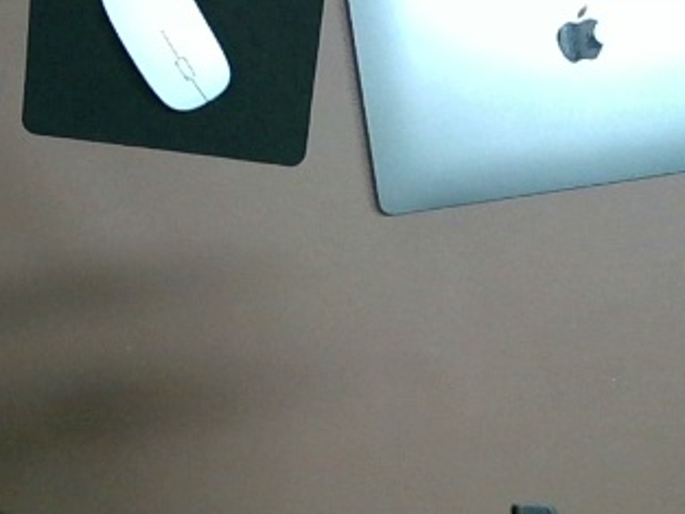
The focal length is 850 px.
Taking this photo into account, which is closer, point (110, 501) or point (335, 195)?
point (335, 195)

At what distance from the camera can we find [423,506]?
66.5 centimetres

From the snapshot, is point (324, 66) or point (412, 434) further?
point (412, 434)

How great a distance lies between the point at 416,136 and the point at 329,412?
218mm

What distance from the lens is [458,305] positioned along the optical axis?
630mm

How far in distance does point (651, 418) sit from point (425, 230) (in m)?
0.222

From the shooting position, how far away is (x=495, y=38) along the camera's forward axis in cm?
58.2

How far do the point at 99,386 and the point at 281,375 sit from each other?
0.140 metres

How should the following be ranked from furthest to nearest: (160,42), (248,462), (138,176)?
(248,462) → (138,176) → (160,42)

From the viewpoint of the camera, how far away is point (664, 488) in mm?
657

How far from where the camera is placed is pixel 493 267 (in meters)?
0.624

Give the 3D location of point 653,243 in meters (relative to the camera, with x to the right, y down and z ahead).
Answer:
(0.224, -0.010, 0.618)

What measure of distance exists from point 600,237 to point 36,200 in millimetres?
413

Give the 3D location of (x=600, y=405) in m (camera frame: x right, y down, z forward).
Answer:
(0.192, 0.110, 0.645)

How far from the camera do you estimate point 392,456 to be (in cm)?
65.6

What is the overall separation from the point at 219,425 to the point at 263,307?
0.328 feet

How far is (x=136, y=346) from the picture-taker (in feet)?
2.104

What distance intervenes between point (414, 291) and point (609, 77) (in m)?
0.204

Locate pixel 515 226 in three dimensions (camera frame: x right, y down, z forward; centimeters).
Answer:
(12.5, -2.3, 61.7)

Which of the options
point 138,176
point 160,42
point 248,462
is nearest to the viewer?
point 160,42

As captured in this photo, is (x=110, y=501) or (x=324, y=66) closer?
(x=324, y=66)

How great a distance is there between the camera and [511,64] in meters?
0.585

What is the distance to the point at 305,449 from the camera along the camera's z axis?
2.153 feet
